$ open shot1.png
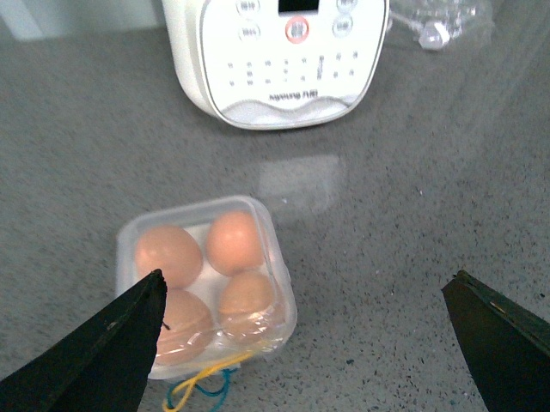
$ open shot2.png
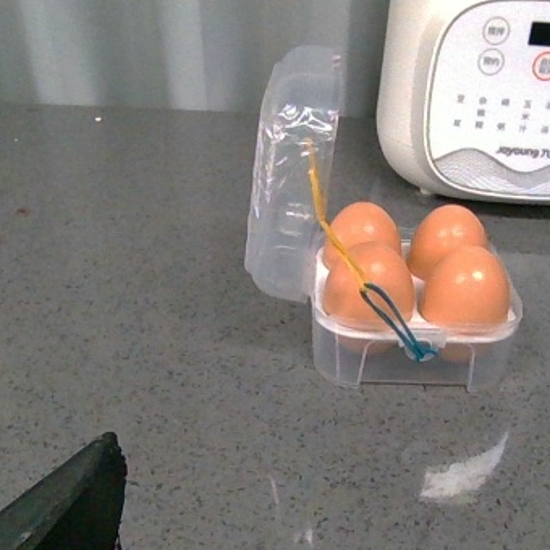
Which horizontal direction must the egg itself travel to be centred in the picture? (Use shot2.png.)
left

